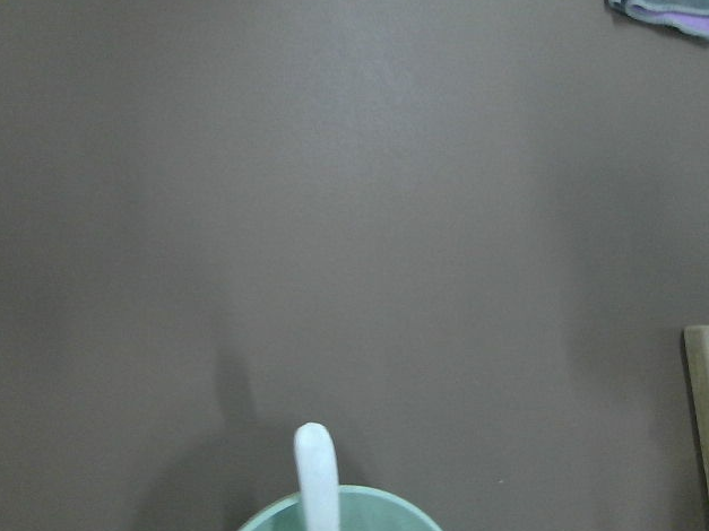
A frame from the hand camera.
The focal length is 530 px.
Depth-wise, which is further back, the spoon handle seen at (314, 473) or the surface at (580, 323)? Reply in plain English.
Of the spoon handle seen at (314, 473) and the surface at (580, 323), the one sitting further away is the surface at (580, 323).
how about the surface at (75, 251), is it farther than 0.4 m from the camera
no
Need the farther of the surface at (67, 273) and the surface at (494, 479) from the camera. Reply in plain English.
Between the surface at (67, 273) and the surface at (494, 479), the greater distance from the camera belongs to the surface at (494, 479).
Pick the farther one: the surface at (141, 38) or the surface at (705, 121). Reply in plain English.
Of the surface at (141, 38) and the surface at (705, 121), the one sitting further away is the surface at (705, 121).
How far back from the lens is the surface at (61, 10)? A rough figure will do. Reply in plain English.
Relative to the camera, the surface at (61, 10) sits at a depth of 0.29 m.
